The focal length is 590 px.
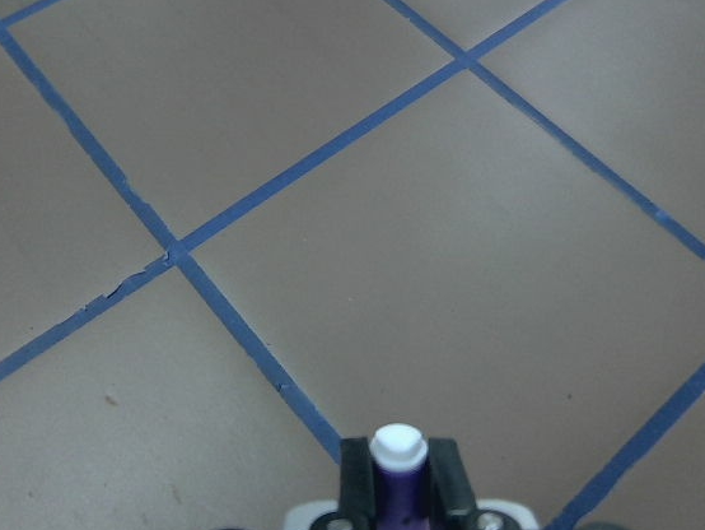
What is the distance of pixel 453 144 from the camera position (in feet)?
1.261

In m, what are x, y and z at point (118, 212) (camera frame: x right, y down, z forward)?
(-0.141, -0.032, 0.357)

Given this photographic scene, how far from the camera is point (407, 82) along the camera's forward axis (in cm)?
40.7

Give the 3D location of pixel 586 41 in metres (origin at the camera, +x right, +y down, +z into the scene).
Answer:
(0.170, -0.162, 0.428)

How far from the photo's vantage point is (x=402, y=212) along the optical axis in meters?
0.362

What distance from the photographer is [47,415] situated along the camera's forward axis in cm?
30.4

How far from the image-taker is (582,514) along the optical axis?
0.942 feet

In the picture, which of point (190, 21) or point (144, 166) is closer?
point (144, 166)

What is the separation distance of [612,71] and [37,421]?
42.2 centimetres

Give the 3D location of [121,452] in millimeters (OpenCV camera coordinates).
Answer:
(-116, 94, 296)

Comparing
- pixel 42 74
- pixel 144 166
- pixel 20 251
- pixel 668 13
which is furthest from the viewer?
pixel 668 13

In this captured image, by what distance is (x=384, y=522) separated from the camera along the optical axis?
0.112 meters

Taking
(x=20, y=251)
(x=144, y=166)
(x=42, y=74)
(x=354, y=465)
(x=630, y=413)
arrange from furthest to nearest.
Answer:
1. (x=42, y=74)
2. (x=144, y=166)
3. (x=20, y=251)
4. (x=630, y=413)
5. (x=354, y=465)

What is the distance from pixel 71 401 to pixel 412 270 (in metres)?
0.197

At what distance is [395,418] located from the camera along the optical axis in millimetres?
306

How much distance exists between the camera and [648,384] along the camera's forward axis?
316 millimetres

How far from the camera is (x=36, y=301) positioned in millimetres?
331

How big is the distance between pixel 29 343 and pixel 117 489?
9.6cm

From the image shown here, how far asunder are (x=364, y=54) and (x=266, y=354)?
0.748ft

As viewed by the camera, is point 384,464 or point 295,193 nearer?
point 384,464

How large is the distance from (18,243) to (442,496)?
1.039 feet

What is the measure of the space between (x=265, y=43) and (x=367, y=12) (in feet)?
0.264

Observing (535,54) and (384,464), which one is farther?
(535,54)
